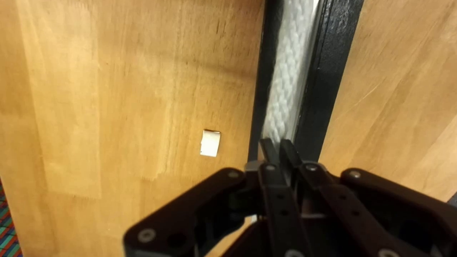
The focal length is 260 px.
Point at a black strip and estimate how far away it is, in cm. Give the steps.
Pixel: (335, 58)
Edges: (309, 72), (340, 81)
Apparent size = √((340 - 309)² + (81 - 72)²) = 32 px
Real size ≈ 2.7 cm
Depth = focal length × real size / apparent size = 260 × 2.7 / 32 = 21.9 cm
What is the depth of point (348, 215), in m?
0.09
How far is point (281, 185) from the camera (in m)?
0.11
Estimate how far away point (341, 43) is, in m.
0.20
